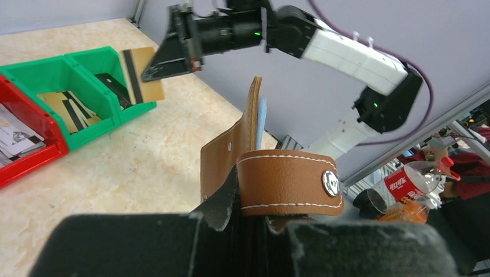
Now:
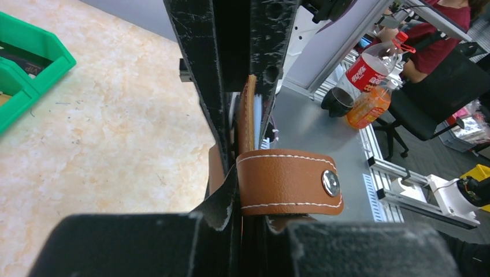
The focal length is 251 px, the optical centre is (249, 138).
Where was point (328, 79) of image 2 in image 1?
[365, 179]
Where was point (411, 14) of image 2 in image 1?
[459, 142]
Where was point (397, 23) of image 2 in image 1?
[444, 146]
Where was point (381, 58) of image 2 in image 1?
[424, 175]
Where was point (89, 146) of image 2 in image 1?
[141, 177]
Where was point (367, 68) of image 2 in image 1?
[407, 181]
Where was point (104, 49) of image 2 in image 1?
[180, 99]
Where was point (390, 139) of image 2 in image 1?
hidden
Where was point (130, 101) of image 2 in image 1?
[186, 147]
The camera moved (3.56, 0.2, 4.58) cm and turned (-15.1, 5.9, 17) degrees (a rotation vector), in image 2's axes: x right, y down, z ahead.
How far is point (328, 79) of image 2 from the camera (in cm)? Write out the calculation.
Same point in image 1: (365, 179)
Lens distortion: small
Corrected for the turn = (365, 179) rotated by (15.1, -5.9, -17) degrees = (333, 82)
Shift in x = 333 − 328 = 5 px, too small to triangulate
Estimated depth ≈ 101.3 cm
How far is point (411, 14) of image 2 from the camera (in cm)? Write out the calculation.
Same point in image 1: (459, 142)
Lens distortion: small
Corrected for the turn = (459, 142) rotated by (15.1, -5.9, -17) degrees = (412, 20)
Shift in y = 20 − 14 = 6 px, too small to triangulate
Estimated depth ≈ 92.6 cm
